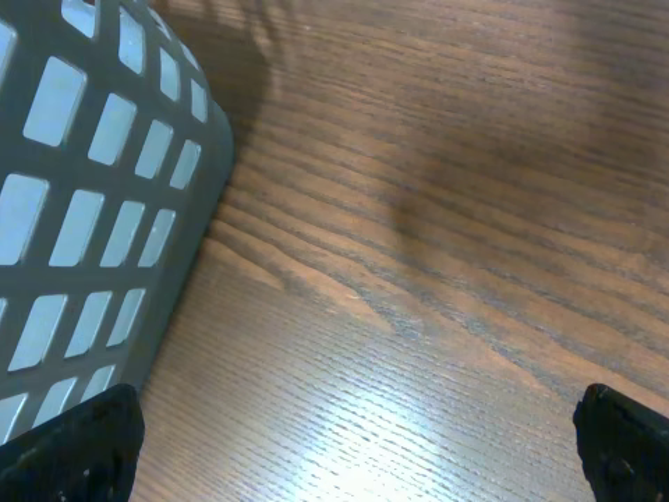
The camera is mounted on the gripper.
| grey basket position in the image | 31,251 |
